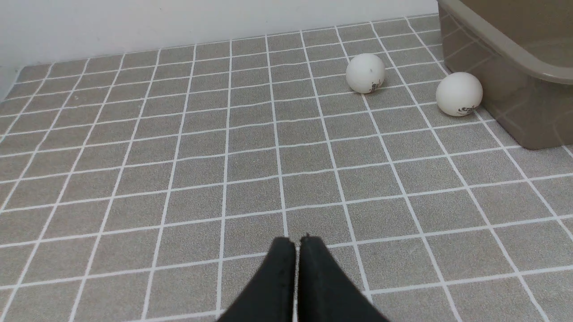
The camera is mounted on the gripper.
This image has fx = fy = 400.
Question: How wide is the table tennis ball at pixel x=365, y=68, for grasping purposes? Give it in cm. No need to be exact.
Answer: 4 cm

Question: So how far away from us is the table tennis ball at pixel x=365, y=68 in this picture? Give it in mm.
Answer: 409 mm

